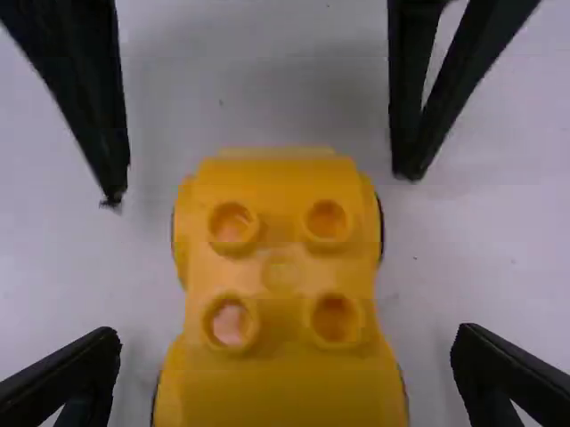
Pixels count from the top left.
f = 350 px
### How far does the yellow curved plastic block lie from the point of view of this shot? Answer in a sentence.
In this image, the depth of the yellow curved plastic block is roughly 2.5 inches.

